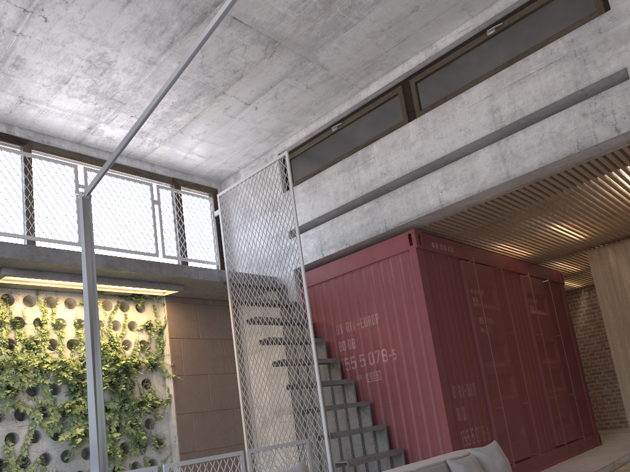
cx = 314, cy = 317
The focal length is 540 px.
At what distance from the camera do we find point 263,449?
525 centimetres

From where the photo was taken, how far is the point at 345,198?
22.5 feet

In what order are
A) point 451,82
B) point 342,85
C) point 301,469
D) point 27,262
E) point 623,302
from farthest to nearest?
1. point 623,302
2. point 342,85
3. point 451,82
4. point 27,262
5. point 301,469

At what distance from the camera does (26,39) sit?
5.17 meters

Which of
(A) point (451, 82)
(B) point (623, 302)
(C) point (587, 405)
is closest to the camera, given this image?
(A) point (451, 82)

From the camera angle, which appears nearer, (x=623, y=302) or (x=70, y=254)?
(x=70, y=254)

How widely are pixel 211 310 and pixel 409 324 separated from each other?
2979mm

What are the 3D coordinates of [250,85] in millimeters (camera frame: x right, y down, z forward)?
(-756, -2724, 6343)

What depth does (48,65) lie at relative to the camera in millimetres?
5555

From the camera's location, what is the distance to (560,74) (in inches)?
200

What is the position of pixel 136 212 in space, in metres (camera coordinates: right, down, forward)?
(-2.47, -1.45, 7.45)

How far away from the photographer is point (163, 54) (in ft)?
18.5

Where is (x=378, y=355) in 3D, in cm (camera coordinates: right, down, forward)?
(77, 46, 654)

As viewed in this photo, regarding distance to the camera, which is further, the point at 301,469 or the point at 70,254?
the point at 70,254

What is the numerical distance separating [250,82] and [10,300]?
12.2 feet

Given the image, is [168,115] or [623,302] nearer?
[168,115]

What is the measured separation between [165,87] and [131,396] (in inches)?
184

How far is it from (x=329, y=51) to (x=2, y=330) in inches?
184

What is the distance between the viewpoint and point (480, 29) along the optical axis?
18.8 feet

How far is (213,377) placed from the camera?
7.50m

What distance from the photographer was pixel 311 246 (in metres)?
7.24

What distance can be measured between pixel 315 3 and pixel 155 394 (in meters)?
4.87

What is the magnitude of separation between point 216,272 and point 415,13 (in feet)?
12.1
